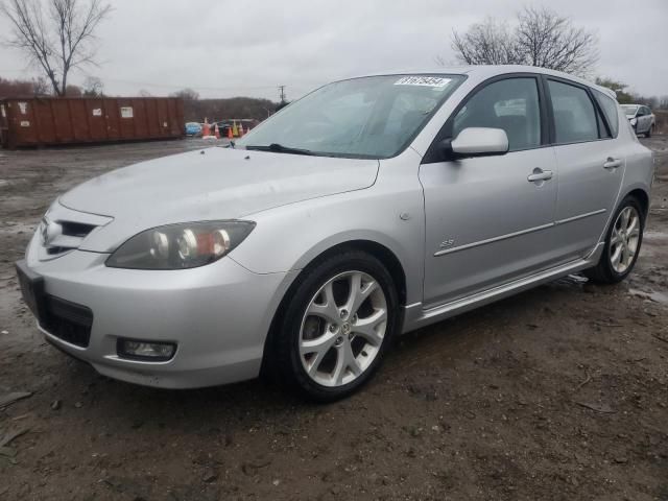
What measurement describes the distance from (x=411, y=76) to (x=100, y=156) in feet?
60.0

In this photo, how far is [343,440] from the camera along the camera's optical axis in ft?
7.71

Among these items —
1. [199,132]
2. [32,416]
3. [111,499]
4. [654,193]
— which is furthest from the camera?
[199,132]

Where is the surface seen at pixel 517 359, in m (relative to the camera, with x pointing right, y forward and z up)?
(1.01, 3.11, -0.60)

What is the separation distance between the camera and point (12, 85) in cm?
5531

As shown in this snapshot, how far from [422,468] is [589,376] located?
1256 millimetres

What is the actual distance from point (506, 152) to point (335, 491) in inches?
79.9

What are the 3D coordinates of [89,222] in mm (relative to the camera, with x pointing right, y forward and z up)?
(-1037, 2383, 117)

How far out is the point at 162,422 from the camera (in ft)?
8.14

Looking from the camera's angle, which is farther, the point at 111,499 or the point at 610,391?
the point at 610,391

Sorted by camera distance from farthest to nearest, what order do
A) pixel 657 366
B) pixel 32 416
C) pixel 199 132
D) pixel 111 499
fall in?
1. pixel 199 132
2. pixel 657 366
3. pixel 32 416
4. pixel 111 499

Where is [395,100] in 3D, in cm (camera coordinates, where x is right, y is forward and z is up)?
(35, 324, 86)

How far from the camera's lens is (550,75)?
3795 mm

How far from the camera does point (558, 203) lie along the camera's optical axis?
11.6 ft

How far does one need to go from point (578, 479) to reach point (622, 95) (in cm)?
5309

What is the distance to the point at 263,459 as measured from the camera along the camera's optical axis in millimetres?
2232

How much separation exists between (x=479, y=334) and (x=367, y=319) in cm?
109

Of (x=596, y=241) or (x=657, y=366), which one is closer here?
(x=657, y=366)

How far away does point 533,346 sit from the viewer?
329cm

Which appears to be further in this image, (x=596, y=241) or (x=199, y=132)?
(x=199, y=132)

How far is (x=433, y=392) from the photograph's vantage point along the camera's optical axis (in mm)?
2736

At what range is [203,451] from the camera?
2.28 metres

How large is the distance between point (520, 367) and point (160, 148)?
21.4 metres
